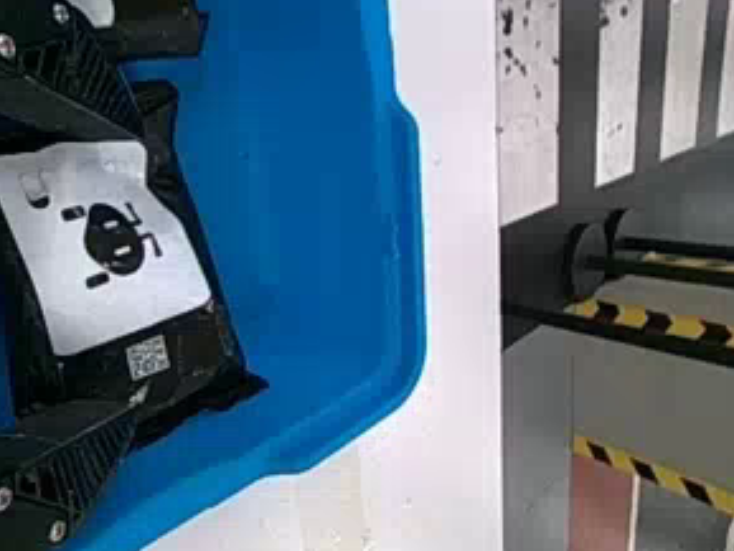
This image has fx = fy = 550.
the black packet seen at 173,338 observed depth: 0.2 m.
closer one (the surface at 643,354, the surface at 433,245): The surface at 433,245.
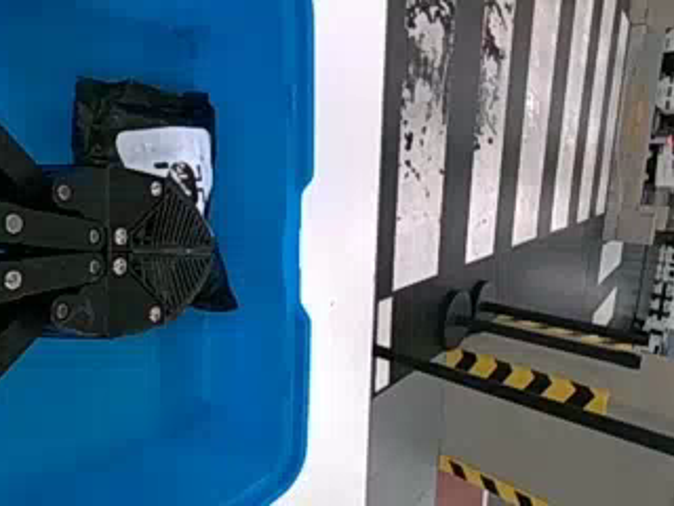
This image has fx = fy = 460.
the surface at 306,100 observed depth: 0.3 m.
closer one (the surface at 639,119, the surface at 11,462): The surface at 11,462.
